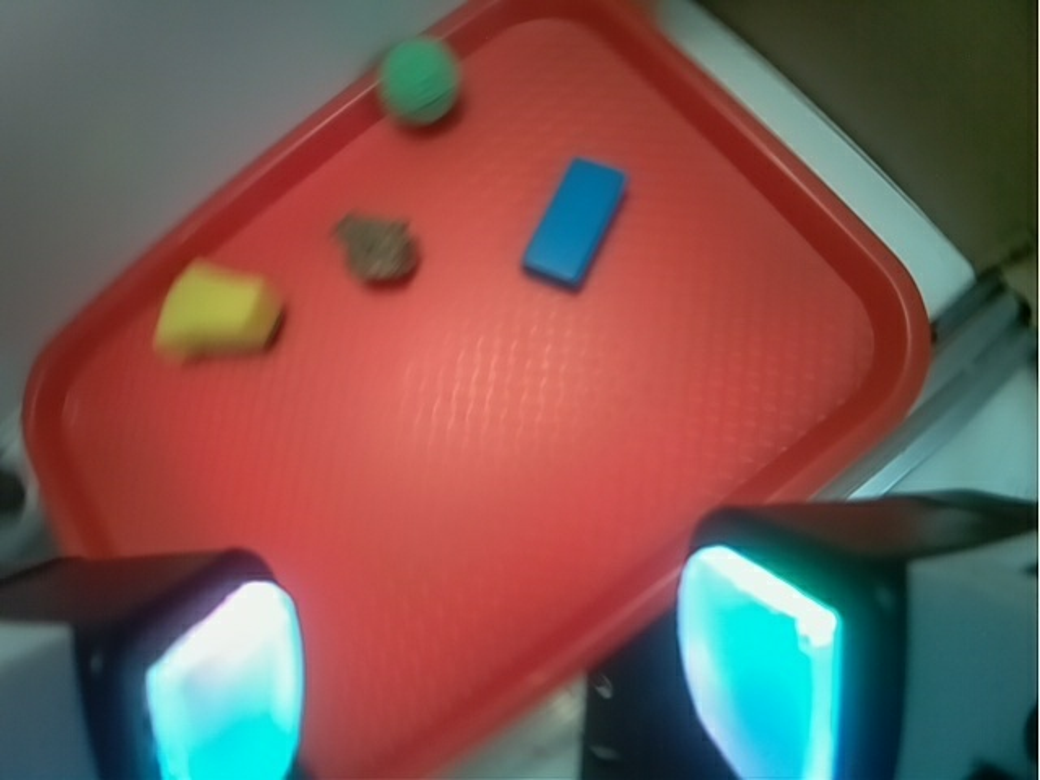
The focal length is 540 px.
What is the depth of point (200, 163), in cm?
27.6
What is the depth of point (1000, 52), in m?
0.170
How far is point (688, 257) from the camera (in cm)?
26.1
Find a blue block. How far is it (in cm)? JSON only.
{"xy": [577, 221], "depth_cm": 25.6}
